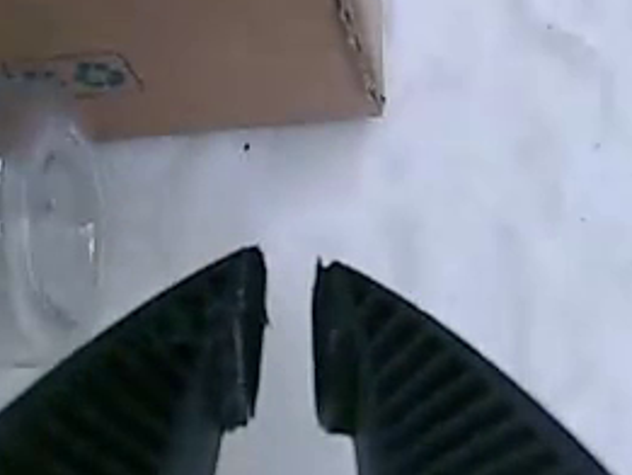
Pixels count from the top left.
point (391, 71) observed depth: 18.7cm
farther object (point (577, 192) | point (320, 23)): point (577, 192)
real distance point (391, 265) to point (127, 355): 6.5cm
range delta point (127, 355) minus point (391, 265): -5.6cm
